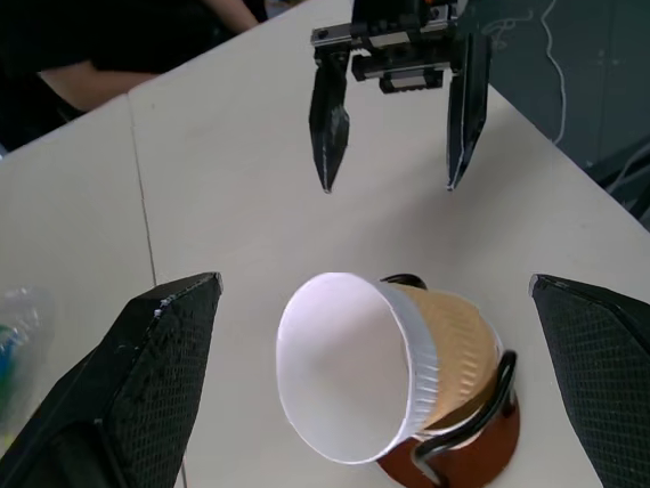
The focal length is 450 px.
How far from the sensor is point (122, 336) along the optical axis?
6.8 centimetres

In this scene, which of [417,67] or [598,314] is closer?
[598,314]

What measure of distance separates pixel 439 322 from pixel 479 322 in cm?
3.8

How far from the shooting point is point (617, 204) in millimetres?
340

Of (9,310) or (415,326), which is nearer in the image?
(415,326)

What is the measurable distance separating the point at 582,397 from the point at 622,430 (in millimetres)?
12

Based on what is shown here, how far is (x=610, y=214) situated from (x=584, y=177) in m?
0.040

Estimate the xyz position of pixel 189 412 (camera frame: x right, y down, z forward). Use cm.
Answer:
(-2.4, 3.0, 8.1)

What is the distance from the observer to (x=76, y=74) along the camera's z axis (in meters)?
0.837

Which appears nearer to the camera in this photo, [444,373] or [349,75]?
[444,373]

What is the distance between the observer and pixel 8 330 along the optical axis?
1.354 ft

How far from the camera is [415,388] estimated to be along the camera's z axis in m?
0.157

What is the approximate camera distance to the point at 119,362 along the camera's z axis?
63 millimetres

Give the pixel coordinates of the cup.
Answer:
(356, 368)

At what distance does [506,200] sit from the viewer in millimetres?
369

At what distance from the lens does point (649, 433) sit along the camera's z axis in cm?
6.3

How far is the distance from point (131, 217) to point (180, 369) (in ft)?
1.532

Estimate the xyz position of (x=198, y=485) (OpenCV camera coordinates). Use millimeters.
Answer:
(-90, 173, 317)
